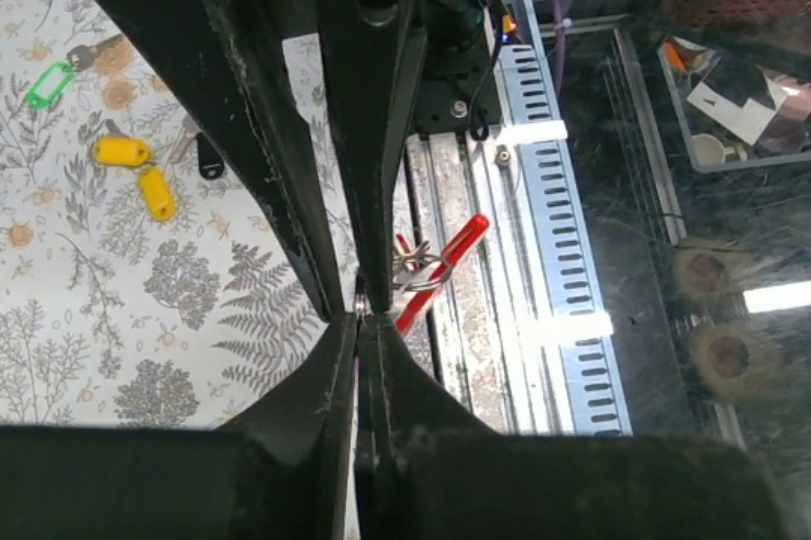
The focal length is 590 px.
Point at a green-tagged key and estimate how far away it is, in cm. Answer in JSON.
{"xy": [62, 69], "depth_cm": 51.4}
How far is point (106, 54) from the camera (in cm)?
51.6
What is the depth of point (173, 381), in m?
0.438
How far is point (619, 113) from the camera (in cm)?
48.5
